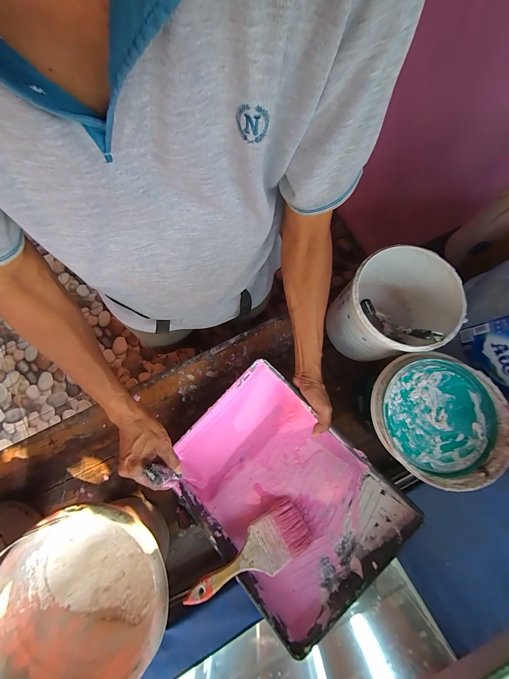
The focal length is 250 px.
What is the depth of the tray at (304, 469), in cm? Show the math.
Endpoints: (193, 424), (365, 590)
True span ~ 41.0 cm
Span in the image = sqrt((365 - 193)**2 + (590 - 424)**2) = 239 px
Distance = focal length * true span / span in the image = 250 * 41.0 / 239 = 42.9 cm
